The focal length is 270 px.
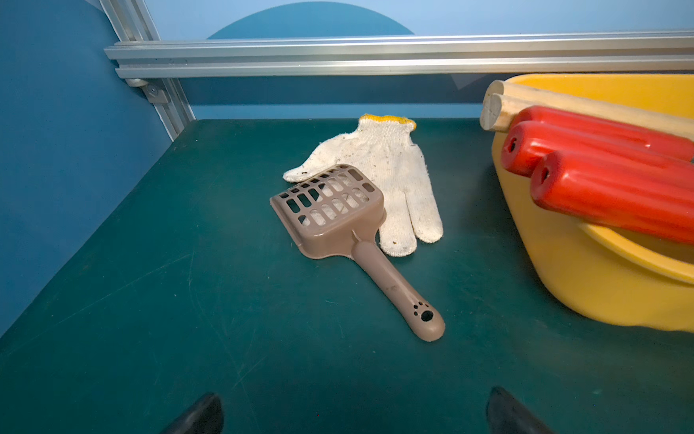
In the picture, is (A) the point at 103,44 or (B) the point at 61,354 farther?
(A) the point at 103,44

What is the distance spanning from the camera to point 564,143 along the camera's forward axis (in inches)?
5.50

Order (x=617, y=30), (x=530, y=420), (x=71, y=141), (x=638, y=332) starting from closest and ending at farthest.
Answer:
(x=530, y=420) < (x=638, y=332) < (x=71, y=141) < (x=617, y=30)

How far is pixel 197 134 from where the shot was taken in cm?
37.6

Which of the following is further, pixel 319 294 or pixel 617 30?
pixel 617 30

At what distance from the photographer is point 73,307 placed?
199mm

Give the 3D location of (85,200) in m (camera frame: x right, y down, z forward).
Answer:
(-0.264, -0.015, 0.276)

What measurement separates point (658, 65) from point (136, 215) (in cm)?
56.2

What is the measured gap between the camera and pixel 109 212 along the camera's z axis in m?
0.297

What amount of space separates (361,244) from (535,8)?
33.2cm

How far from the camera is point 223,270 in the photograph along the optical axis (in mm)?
214

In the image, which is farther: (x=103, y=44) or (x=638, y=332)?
(x=103, y=44)

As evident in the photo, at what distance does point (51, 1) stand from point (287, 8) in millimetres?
219

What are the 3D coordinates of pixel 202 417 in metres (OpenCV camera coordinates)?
(-0.044, 0.057, 0.076)

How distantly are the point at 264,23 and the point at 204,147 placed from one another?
159mm

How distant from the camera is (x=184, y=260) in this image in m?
0.224

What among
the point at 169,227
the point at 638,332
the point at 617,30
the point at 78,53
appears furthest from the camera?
the point at 617,30

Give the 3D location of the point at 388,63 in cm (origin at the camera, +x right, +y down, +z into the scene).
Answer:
(4.8, -15.9, 31.7)

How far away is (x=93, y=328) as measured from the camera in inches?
7.30

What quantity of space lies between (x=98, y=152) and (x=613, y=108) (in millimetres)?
474

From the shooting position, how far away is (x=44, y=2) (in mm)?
270

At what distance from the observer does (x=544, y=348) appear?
0.160 metres

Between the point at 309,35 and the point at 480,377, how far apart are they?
15.09 inches
